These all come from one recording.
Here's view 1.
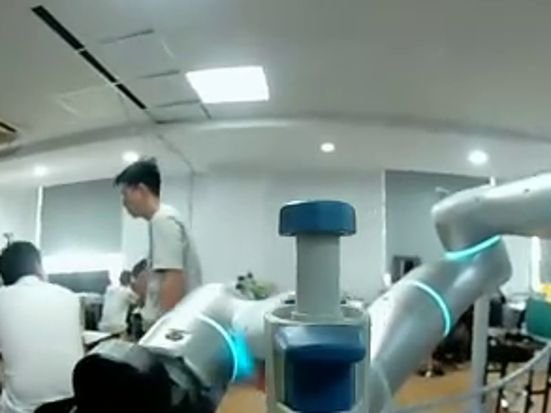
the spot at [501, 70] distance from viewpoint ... 8ft
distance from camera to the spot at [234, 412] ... 9ft
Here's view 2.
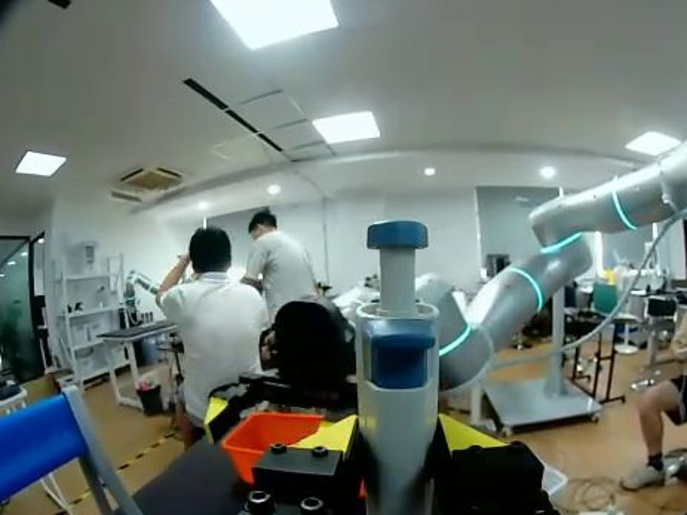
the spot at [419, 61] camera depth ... 6ft
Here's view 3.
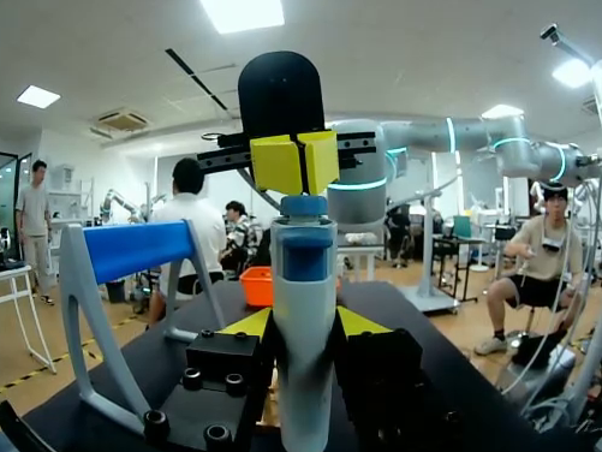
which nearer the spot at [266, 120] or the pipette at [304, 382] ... The pipette at [304, 382]
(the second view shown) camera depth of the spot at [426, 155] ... 12ft
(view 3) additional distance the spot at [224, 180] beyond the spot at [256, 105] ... 18ft
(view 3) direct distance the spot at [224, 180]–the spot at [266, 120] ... 19ft
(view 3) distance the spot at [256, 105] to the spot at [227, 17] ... 7ft
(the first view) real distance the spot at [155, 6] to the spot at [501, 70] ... 8ft
